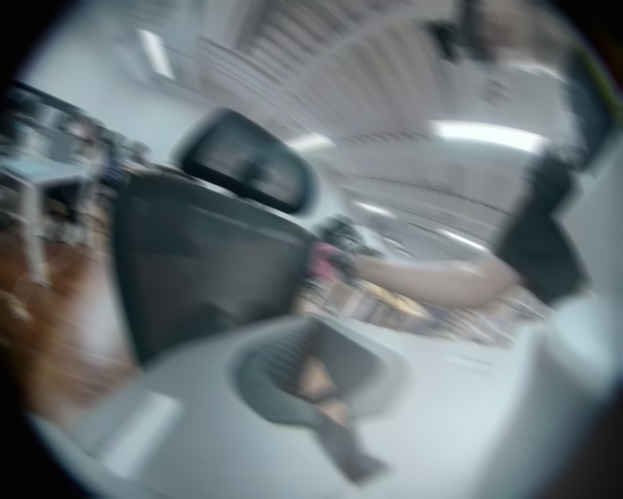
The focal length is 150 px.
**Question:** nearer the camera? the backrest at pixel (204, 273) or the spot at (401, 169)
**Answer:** the backrest at pixel (204, 273)

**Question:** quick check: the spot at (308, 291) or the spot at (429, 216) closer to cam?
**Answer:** the spot at (308, 291)

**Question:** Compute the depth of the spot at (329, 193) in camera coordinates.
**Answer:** around 4.50 m

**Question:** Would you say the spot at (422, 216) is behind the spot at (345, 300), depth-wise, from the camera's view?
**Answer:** yep

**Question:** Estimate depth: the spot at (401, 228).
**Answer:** around 4.84 m

